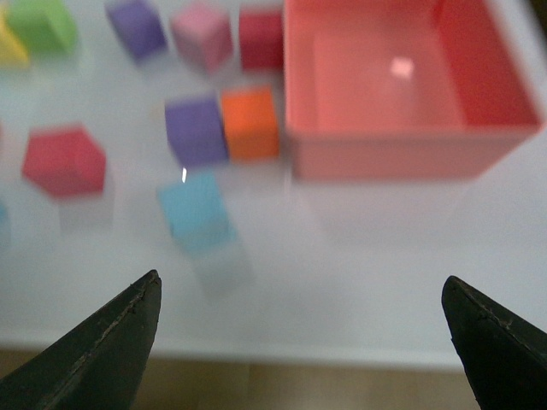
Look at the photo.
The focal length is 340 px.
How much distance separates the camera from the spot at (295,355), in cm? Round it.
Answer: 33 cm
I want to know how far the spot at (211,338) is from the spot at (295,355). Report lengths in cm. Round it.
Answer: 8 cm
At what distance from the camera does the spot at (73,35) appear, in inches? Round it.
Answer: 21 in
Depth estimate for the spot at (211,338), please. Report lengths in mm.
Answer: 338 mm
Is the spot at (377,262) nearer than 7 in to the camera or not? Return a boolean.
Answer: false
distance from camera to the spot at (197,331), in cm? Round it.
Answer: 34 cm
